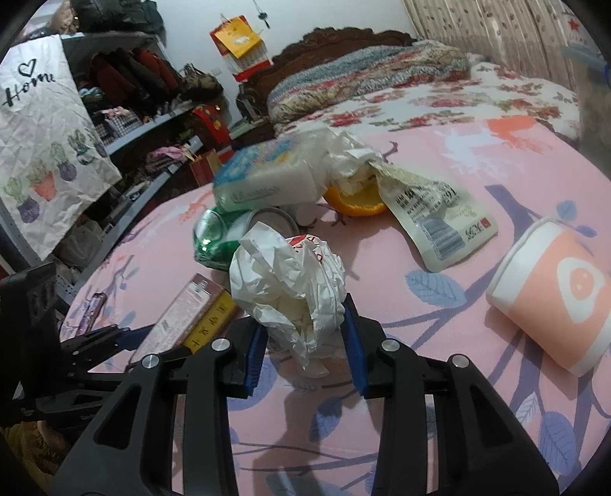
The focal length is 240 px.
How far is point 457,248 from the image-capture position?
142mm

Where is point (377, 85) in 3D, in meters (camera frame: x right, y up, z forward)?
(0.409, 0.919, 1.069)

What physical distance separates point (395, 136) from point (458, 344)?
372 mm

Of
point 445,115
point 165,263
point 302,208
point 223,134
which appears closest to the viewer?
point 302,208

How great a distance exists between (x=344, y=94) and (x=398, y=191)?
4.105 ft

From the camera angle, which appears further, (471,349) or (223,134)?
(223,134)

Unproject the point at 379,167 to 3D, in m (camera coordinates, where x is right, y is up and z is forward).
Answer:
(0.062, 0.067, 0.184)

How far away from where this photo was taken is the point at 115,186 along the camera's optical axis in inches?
39.49

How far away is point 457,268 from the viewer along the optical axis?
0.141 m

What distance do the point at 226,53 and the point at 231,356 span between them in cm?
250.2

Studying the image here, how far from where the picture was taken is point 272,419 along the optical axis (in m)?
0.115

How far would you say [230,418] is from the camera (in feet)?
0.398

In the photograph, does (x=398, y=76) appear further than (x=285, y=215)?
Yes

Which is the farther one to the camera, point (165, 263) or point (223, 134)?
point (223, 134)

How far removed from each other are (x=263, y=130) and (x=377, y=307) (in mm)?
1867

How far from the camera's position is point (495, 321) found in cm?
10.3

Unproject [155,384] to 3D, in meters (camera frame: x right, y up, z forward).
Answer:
(-0.045, -0.042, 0.053)

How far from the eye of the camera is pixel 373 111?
31.37 inches

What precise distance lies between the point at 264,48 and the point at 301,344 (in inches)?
95.89

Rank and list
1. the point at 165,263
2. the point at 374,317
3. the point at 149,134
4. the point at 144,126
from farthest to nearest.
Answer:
the point at 149,134 > the point at 144,126 > the point at 165,263 > the point at 374,317

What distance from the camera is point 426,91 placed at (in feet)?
2.682

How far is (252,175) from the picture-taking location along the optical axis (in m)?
0.169

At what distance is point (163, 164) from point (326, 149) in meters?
1.582
